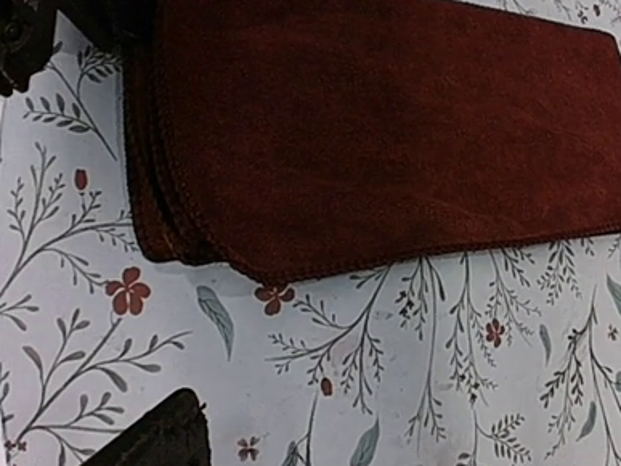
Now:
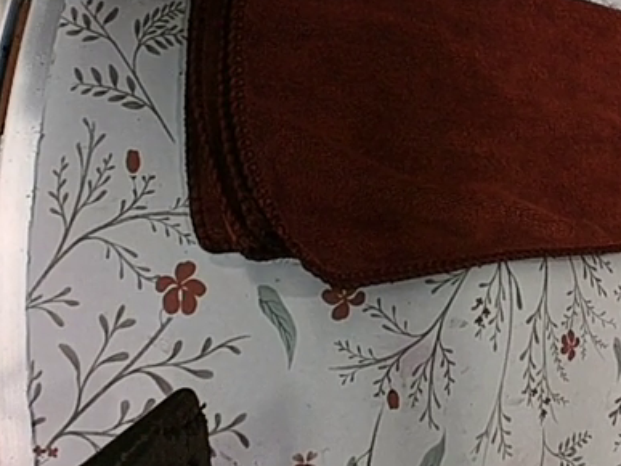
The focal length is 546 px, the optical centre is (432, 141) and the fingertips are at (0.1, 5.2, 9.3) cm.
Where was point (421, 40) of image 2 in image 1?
[335, 58]
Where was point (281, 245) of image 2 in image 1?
[212, 251]
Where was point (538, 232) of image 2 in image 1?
[453, 228]
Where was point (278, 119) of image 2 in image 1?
[203, 140]
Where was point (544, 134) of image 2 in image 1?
[457, 137]
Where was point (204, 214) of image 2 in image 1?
[145, 228]
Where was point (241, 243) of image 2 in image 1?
[176, 250]
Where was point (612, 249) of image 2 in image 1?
[530, 242]
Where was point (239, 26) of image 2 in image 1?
[162, 56]
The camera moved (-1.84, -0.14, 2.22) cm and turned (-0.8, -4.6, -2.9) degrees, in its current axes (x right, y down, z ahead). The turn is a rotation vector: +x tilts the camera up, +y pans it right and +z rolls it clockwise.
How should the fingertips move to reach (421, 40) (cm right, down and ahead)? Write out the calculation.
In image 1: (335, 58)
Lens distortion: small
Without the rotation = (335, 58) rotated by (0.8, 4.6, 2.9) degrees = (384, 47)
Disparity in x = 384 - 421 = -37 px
Pixels from centre = 384 - 432 = -48 px
Depth = (focal length * move right - pixels from centre * move ahead) / disparity = (546 * (-1.84) - (-48) * 2.22) / (-37) = (-1004.64 - (-106.56)) / (-37) = -898.08 / (-37) = 24.3 cm
Right of the camera = (x - centre x) * depth / focal length = (421 - 432) * 24.3 / 546 = -0.5 cm
Down from the camera = (y - centre y) * depth / focal length = (40 - 141) * 24.3 / 546 = -4.5 cm
Offset = (right, down, depth) - fingertips = (-0.5, -4.5, 24.3) - (0.1, 5.2, 9.3) = (-0.6, -9.7, 15.0) cm
If I closed now, would that point be between the fingertips? no
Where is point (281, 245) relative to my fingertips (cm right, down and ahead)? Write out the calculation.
In image 1: (212, 251)
Lens distortion: too large to triangulate
Estimated depth: about 18.0 cm
Right of the camera: about -5.2 cm
Down from the camera: about 3.5 cm
Offset = (right, down, depth) - fingertips = (-5.2, 3.5, 18.0) - (0.1, 5.2, 9.3) = (-5.3, -1.7, 8.7) cm
If I closed now, would that point be between the fingertips? no
